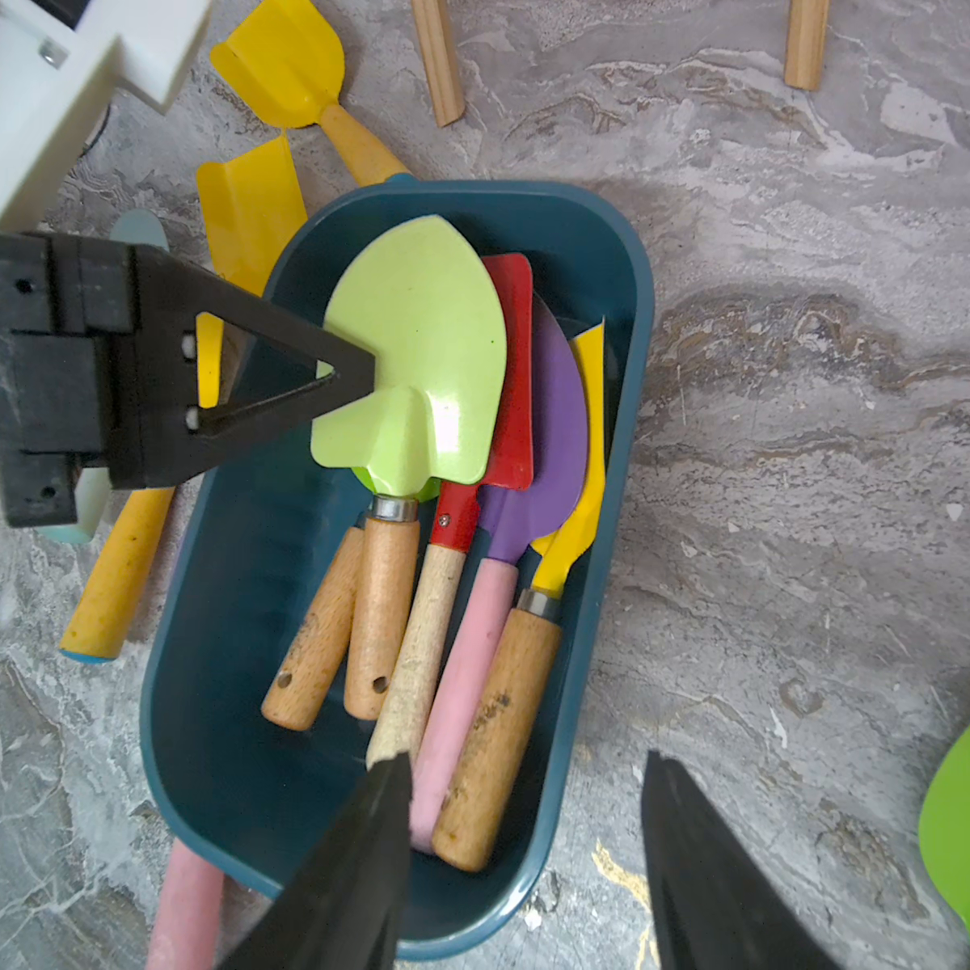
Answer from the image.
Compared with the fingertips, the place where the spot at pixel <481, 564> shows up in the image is higher.
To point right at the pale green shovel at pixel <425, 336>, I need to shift 4.3 centimeters to the left and 3.8 centimeters up.
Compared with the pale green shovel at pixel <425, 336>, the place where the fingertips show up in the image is lower.
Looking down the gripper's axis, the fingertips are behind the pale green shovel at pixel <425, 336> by 15.3 centimeters.
